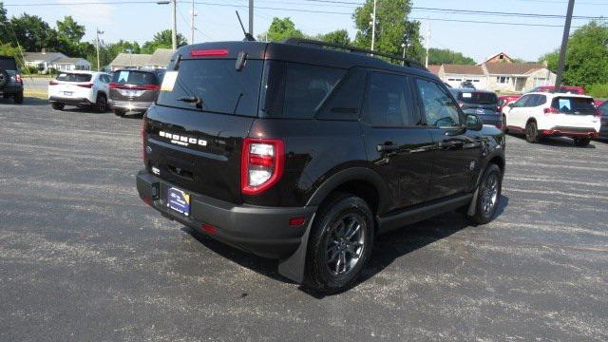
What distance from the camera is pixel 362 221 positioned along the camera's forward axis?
152 inches

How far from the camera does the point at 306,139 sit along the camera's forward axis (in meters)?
3.24

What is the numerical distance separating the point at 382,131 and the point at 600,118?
1495cm

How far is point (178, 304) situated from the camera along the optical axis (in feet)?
11.1

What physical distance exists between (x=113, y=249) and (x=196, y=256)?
81 cm

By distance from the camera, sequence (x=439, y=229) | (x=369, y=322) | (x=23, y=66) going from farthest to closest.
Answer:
(x=23, y=66)
(x=439, y=229)
(x=369, y=322)

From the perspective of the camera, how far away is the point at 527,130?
15266 mm

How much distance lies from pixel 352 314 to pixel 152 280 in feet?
5.48

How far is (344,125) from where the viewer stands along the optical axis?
3.59m

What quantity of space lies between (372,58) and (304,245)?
5.91 ft

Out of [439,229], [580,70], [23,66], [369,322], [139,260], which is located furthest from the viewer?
[580,70]

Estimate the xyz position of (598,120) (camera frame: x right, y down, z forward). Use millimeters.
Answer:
(9180, -1582, 14062)

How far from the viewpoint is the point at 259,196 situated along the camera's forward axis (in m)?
3.14

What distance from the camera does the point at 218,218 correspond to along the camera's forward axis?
3.29 meters

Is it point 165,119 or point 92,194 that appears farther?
point 92,194

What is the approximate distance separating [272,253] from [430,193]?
2078 millimetres

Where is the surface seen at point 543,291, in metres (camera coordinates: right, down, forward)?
(2.11, 1.06, 3.98)

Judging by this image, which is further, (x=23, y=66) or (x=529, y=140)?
(x=23, y=66)

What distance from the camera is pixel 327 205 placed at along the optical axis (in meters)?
3.54

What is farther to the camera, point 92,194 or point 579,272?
point 92,194

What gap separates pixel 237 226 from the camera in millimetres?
3188

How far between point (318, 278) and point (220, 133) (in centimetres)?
135

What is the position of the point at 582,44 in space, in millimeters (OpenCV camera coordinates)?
(34827, -15841, 56438)
